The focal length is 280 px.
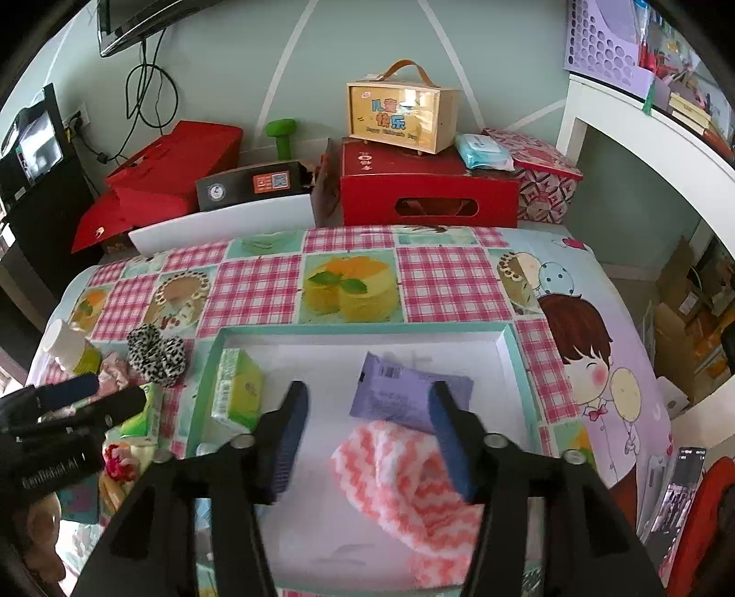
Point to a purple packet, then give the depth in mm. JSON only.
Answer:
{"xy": [404, 391], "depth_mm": 225}

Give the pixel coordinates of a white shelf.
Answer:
(643,138)

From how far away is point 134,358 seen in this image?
0.748 ft

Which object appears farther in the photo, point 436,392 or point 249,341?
point 249,341

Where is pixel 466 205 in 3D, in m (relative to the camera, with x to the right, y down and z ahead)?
(0.174, -0.191, 0.441)

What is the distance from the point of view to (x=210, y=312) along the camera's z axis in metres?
0.306

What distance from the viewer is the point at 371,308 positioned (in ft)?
0.982

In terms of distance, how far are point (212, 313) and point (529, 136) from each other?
0.769 metres

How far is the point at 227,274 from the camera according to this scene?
1.112 ft

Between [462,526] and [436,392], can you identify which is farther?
[462,526]

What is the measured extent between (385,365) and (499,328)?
0.386 feet

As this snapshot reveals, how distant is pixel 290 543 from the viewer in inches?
6.32

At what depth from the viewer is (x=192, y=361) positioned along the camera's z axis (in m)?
0.266

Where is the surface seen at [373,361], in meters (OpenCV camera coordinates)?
(0.006, 0.040, 0.243)

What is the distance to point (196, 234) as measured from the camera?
41.5 centimetres

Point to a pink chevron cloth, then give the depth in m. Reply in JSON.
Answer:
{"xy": [400, 478], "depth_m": 0.152}

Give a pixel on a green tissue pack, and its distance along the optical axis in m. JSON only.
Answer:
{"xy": [239, 386], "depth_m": 0.199}

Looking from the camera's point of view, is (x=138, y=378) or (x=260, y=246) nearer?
(x=138, y=378)

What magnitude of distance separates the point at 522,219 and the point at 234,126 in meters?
0.708

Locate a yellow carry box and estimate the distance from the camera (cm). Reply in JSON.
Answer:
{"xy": [400, 115], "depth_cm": 41.6}

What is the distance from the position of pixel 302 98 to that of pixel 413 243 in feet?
1.525

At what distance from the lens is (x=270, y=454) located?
71 mm
